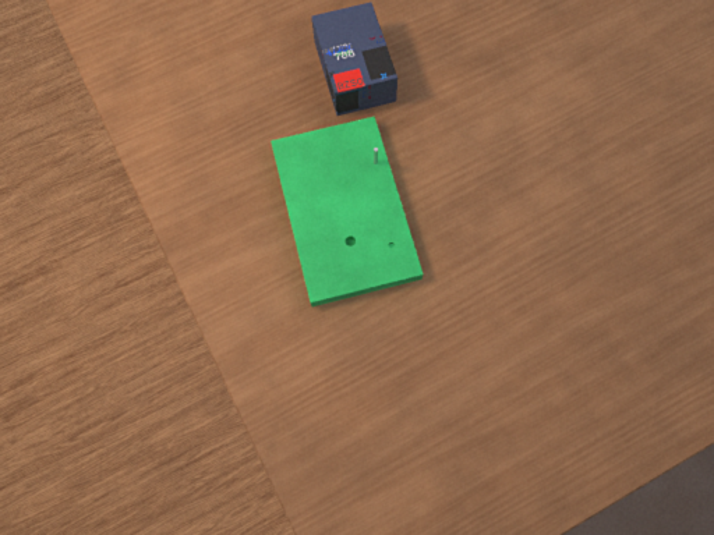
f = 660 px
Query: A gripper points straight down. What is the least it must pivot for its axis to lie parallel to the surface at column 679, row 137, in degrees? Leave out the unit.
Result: 90
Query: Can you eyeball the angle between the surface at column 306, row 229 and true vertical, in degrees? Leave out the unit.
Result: 90
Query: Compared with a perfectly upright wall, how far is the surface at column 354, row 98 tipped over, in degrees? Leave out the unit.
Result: 0
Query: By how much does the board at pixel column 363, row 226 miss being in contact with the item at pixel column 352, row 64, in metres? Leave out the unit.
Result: 0.02
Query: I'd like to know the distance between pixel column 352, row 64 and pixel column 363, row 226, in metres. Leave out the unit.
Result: 0.19
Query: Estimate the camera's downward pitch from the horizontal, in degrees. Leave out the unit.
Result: 71
